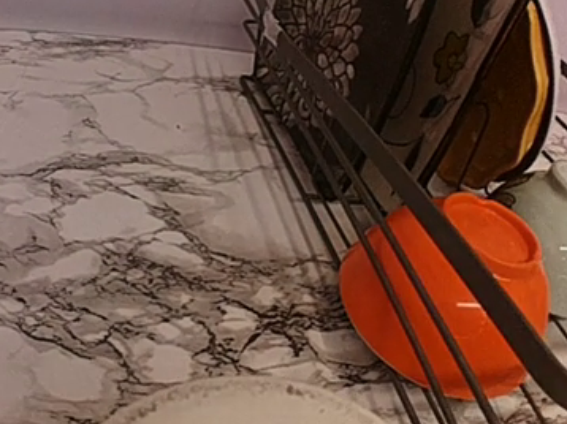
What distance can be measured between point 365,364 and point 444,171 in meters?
0.20

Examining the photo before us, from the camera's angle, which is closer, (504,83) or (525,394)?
(525,394)

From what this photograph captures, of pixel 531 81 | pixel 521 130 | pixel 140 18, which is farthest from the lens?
pixel 140 18

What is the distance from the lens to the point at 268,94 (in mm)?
426

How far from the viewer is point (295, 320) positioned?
0.27 m

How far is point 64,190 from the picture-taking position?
0.29 meters

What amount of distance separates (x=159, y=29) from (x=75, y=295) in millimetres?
343

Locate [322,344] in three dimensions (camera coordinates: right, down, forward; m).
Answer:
(0.020, 0.066, 0.263)

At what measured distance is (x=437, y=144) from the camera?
0.945 ft

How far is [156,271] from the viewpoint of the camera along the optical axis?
268 mm

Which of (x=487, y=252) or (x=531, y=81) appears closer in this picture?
(x=487, y=252)

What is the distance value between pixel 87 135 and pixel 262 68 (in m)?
0.17

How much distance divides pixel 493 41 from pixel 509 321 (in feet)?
0.56

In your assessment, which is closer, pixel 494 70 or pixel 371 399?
pixel 371 399

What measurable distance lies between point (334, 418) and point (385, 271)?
0.16 metres

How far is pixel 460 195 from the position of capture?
0.842 ft

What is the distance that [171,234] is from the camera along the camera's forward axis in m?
0.29

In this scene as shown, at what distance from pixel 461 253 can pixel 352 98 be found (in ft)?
0.58

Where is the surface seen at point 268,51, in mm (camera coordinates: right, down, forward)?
(-11, -134, 434)

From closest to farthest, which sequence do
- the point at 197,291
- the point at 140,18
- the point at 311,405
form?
the point at 311,405, the point at 197,291, the point at 140,18

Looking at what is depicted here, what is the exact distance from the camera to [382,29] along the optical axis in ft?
0.96

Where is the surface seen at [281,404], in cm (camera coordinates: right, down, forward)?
(0.0, 3.2, 8.5)

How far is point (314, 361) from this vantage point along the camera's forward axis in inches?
9.99
